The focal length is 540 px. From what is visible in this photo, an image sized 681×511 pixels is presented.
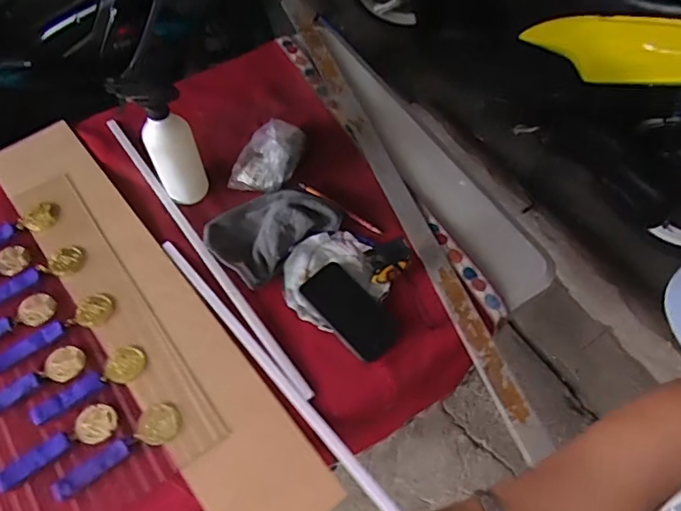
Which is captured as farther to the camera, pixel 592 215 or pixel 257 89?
pixel 592 215

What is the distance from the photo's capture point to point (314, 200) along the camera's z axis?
2.787ft

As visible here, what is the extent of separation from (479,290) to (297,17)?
692mm

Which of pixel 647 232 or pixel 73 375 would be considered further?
pixel 647 232

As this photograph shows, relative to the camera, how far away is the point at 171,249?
0.83 m

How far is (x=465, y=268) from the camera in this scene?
81.5 centimetres

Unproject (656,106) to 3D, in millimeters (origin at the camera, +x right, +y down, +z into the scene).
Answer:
(775, -365, 1321)

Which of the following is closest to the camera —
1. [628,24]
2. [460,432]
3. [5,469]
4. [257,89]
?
[5,469]

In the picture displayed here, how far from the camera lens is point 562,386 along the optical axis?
58.52 inches

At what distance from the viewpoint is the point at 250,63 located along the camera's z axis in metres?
0.99

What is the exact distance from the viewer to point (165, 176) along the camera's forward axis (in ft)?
2.70

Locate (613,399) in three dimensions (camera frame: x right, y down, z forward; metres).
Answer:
(0.743, 0.391, 1.465)

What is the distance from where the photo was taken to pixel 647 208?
1.42 m

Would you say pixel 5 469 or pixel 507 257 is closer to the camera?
pixel 5 469

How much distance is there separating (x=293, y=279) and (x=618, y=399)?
111.8cm

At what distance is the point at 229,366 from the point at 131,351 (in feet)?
0.44

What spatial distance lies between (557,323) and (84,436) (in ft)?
4.27

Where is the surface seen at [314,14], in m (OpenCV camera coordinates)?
(-0.120, -1.105, 2.476)

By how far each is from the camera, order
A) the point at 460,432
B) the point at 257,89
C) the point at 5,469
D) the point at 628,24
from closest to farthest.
the point at 5,469, the point at 257,89, the point at 628,24, the point at 460,432

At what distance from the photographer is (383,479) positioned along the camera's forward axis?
133.1 centimetres

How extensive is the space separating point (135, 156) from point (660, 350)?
1434 millimetres

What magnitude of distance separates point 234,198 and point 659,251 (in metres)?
1.25

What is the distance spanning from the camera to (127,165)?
0.93 metres
